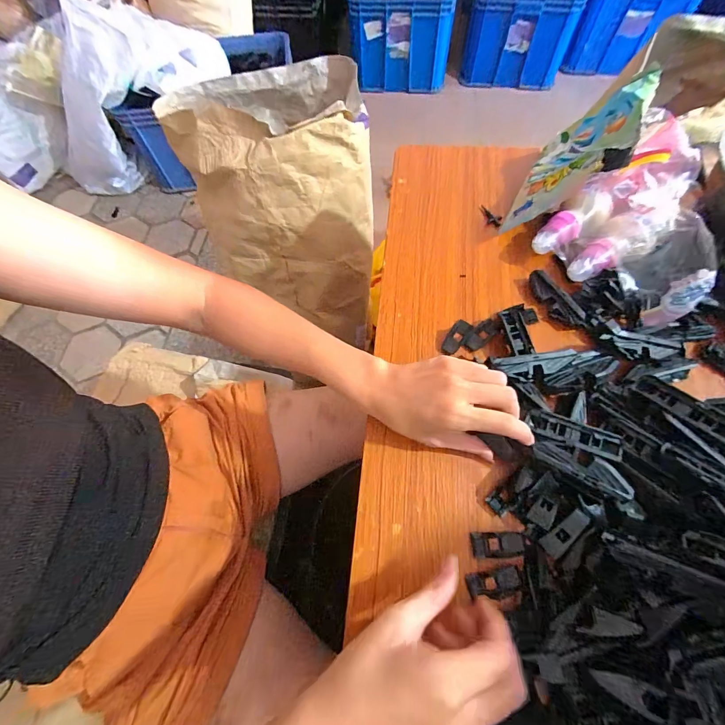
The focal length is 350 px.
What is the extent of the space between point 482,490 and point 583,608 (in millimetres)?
99

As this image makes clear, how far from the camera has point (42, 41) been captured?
1154 millimetres

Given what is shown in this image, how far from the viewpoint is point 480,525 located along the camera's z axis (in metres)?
0.28

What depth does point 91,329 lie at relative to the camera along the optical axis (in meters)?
1.13

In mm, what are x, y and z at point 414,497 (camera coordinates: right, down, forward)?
(44, 116, 300)

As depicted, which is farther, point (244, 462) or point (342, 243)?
point (342, 243)

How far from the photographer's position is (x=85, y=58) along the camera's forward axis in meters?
1.01

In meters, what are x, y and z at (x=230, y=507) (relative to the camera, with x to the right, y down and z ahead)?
(-0.170, 0.187, 0.451)

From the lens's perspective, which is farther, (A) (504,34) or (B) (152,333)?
(A) (504,34)

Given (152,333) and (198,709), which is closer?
(198,709)

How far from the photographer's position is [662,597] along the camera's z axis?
23.1cm

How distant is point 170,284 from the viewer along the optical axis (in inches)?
11.70

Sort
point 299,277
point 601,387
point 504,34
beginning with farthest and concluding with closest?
point 504,34 → point 299,277 → point 601,387

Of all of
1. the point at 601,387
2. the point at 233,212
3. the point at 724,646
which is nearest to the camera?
the point at 724,646

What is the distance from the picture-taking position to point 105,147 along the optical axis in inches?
49.22

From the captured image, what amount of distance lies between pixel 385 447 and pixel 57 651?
359mm

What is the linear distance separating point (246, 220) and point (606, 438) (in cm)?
65.4

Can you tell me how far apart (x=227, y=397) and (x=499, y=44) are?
1.85 metres

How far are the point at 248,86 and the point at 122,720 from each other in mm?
986

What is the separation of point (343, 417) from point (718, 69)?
798 millimetres

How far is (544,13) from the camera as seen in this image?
4.301 ft

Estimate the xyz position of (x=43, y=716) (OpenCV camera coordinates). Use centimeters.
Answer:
(-43.7, 48.5, 47.7)

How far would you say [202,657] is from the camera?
15.42 inches
